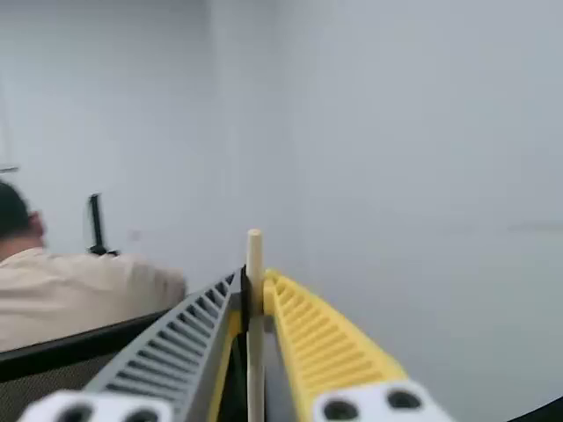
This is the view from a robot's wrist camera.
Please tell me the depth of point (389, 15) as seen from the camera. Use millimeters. ~989mm
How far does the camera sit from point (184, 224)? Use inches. ~67.2in
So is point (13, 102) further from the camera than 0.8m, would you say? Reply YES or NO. YES
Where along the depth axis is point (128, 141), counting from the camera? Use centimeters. ~167.1cm
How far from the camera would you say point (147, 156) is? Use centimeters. ~168.6cm
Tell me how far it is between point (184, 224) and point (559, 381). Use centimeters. ~135.0cm
